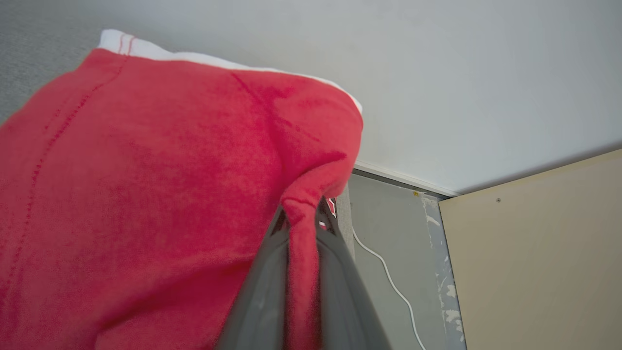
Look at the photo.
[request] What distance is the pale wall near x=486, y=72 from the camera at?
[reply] 14.6 in
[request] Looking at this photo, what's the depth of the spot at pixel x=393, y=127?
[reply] 19.5 in
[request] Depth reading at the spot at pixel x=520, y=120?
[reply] 18.5 in
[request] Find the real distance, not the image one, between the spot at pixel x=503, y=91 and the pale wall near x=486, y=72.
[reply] 2.6 in
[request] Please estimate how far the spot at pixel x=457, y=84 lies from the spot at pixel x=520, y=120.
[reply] 7.8 in
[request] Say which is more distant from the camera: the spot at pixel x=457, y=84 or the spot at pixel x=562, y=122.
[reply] the spot at pixel x=562, y=122
